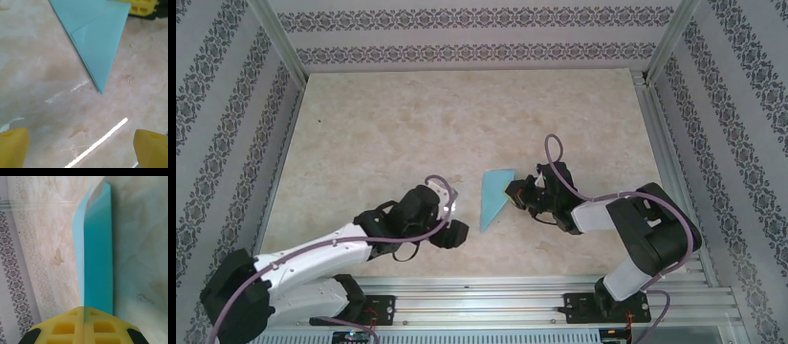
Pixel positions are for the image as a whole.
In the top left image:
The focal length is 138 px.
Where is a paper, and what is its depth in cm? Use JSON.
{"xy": [98, 38], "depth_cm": 20.8}
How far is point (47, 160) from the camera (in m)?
0.16
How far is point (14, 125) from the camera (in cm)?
15.8
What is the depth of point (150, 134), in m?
0.08
